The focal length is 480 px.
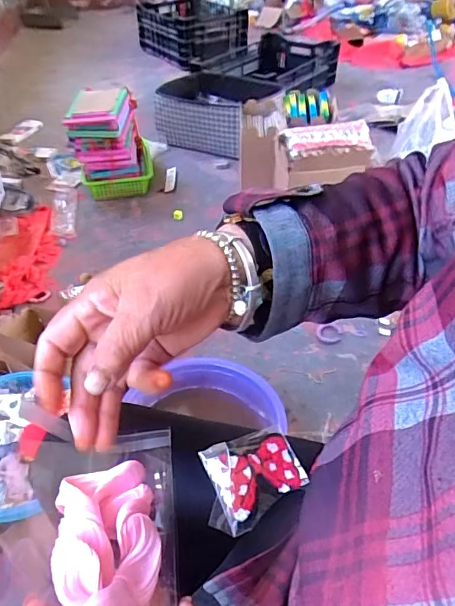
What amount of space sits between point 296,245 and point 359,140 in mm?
1257

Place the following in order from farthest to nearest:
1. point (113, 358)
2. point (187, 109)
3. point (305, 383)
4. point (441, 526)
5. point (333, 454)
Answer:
1. point (187, 109)
2. point (305, 383)
3. point (333, 454)
4. point (113, 358)
5. point (441, 526)

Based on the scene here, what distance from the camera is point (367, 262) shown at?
1.122 ft

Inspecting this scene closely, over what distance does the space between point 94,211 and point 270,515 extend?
4.762ft

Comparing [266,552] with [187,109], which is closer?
[266,552]

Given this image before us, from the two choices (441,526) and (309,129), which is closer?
(441,526)

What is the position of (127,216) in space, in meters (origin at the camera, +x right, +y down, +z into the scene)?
(-0.338, -0.285, 1.608)

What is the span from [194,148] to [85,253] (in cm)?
74.4

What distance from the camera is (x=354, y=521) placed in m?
0.223

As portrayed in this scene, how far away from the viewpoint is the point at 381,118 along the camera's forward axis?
2.174m

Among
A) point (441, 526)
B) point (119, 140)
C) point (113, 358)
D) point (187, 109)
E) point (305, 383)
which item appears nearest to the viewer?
point (441, 526)

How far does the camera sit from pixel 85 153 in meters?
1.609

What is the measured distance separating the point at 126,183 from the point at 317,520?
5.141 feet

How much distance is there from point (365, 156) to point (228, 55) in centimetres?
147.1

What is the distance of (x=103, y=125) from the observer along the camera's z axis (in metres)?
1.565

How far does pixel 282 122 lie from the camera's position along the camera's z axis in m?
1.626

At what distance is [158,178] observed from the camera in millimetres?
1783

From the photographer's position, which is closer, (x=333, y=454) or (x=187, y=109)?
(x=333, y=454)

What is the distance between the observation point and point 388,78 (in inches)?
103.40

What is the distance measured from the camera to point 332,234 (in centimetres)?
32.0

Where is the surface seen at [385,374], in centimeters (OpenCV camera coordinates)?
(9.1, 4.3, 28.4)

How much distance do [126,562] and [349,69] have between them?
2806mm

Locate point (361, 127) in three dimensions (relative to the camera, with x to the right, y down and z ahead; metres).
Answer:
(0.372, -0.486, 1.443)
